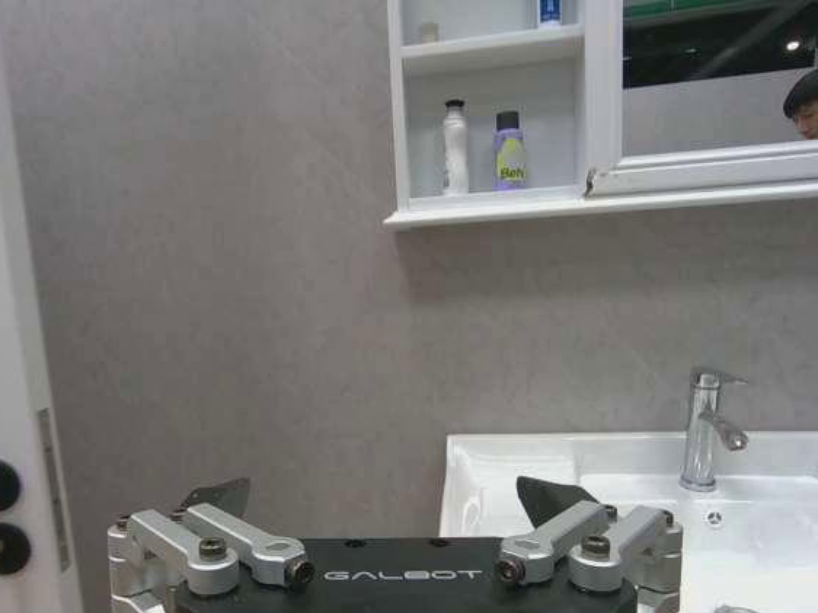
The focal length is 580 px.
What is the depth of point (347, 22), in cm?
96.4
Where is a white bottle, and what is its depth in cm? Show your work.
Pixel: (454, 124)
Endpoints: (455, 99), (455, 194)
Size in the image = 194 - 99 = 95 px
True size: about 14.6 cm
Distance = focal length * true size / size in the image = 580 * 14.6 / 95 = 89.1 cm
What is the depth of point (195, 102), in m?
1.04
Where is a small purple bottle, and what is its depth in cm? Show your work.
Pixel: (508, 137)
Endpoints: (510, 111), (510, 190)
Size in the image = 190 - 111 = 79 px
True size: about 11.8 cm
Distance = focal length * true size / size in the image = 580 * 11.8 / 79 = 86.6 cm
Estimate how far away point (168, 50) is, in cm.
102.8
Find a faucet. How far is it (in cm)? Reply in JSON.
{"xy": [706, 422], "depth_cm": 88.1}
